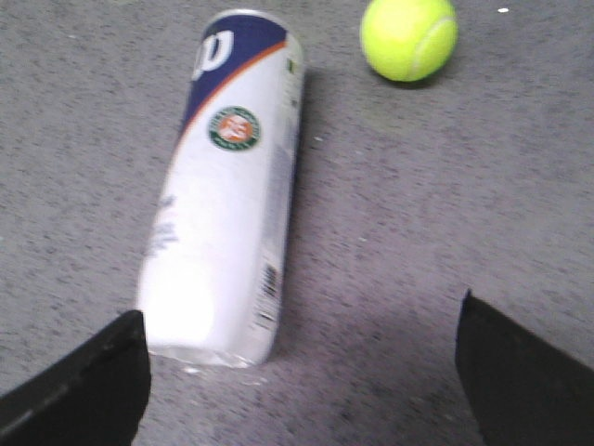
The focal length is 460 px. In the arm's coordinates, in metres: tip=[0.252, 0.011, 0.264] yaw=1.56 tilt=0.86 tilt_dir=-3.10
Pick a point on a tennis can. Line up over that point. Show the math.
Tennis can: pixel (213, 264)
Where the gripper would land: (324, 407)
Error right in the picture ≈ -0.049 m
Error up in the picture ≈ 0.057 m
Picture right, in the arm's axes = (cos(yaw), sin(yaw)) = (cos(1.56), sin(1.56)) = (0.011, 1.000)
Picture up, in the arm's axes = (-sin(yaw), cos(yaw)) = (-1.000, 0.011)
Move = error right · picture right + error up · picture up = -0.049 · (0.011, 1.000) + 0.057 · (-1.000, 0.011) = (-0.058, -0.048) m
Goal = tip + move = (0.252, 0.011) + (-0.058, -0.048) = (0.194, -0.037) m
Distance to move = √((-0.058)² + (-0.048)²) = 0.075 m
Lined up before the move (within 0.02 m)? 0.075 ≥ 0.02, so no
